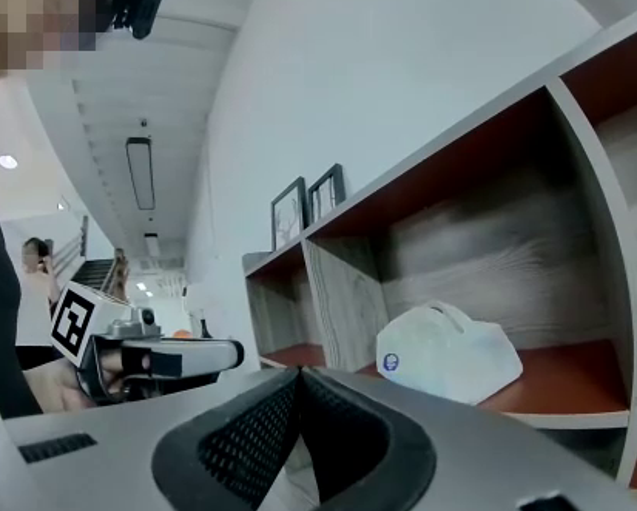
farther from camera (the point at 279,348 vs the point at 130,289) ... the point at 130,289
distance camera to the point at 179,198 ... 268.6 cm
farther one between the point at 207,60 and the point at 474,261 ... the point at 207,60
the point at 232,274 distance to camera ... 116.7 cm
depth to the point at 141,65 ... 109.2 cm
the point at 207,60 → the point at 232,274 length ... 150.8 cm
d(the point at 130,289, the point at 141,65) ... 400.5 cm
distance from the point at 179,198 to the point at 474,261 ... 321.7 cm
